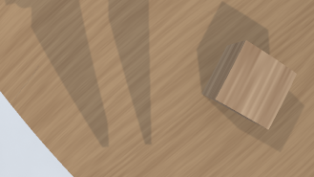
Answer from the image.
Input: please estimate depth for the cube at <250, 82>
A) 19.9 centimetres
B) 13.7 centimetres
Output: B) 13.7 centimetres
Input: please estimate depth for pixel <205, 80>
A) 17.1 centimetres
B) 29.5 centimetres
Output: A) 17.1 centimetres
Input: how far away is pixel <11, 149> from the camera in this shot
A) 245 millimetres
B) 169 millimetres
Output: B) 169 millimetres
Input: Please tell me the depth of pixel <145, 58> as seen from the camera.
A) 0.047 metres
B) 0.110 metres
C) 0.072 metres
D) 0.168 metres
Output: D) 0.168 metres
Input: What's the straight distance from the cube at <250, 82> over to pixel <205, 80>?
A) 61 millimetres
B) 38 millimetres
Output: B) 38 millimetres
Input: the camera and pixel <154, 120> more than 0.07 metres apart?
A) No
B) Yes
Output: B) Yes
